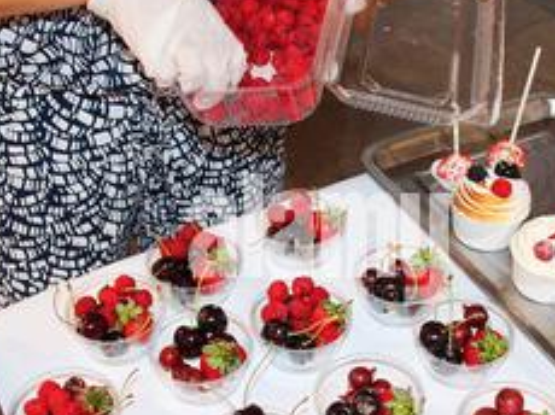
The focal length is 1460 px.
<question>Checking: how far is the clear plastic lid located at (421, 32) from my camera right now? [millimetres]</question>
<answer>1319 mm or so.</answer>
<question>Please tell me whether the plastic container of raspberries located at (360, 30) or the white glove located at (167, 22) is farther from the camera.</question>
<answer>The plastic container of raspberries is further away.</answer>
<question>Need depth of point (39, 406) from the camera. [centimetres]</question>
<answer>It's about 113.0 cm away.</answer>
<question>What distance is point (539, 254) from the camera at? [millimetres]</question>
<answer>It's about 1261 mm away.</answer>
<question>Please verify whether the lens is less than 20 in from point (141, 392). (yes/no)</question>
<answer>no</answer>
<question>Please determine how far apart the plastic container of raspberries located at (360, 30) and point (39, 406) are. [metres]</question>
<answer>~0.513 m</answer>
